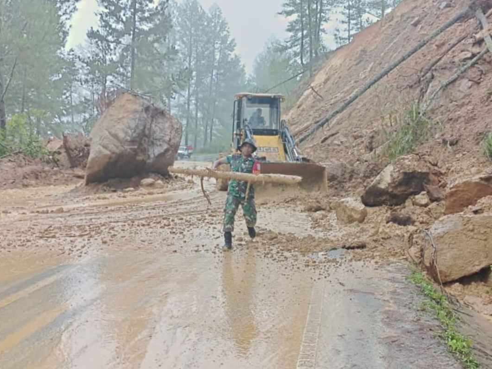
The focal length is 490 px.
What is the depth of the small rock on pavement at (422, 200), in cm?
880.5
